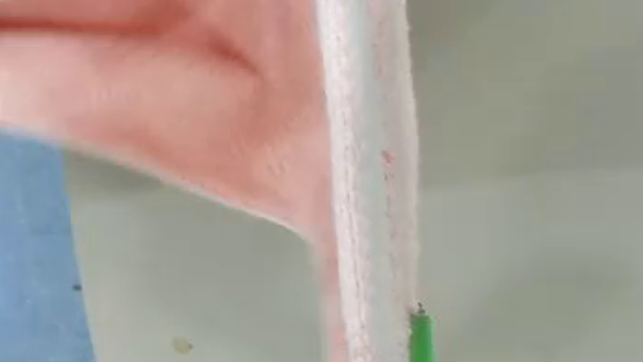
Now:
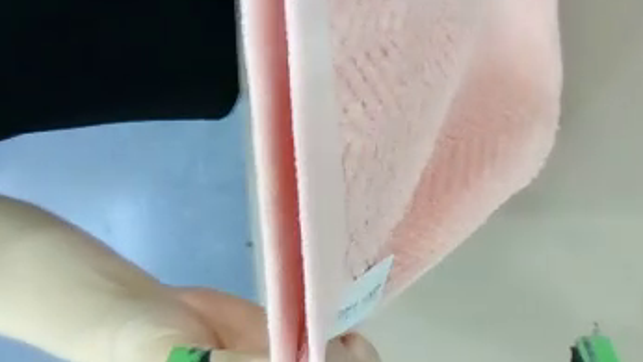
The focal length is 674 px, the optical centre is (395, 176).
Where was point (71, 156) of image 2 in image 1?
out of view
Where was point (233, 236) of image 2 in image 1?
[59, 280]
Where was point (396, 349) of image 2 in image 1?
out of view
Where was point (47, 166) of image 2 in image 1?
out of view
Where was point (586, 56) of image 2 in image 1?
[461, 73]
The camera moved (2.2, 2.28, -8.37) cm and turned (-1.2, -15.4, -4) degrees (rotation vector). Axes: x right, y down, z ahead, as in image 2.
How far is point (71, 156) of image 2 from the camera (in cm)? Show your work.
In image 1: out of view, so can't triangulate
Depth by eye ≈ 216.3 cm
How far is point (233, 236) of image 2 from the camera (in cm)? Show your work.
In image 1: (59, 280)
Lens distortion: too large to triangulate
Depth by eye ≈ 191.9 cm
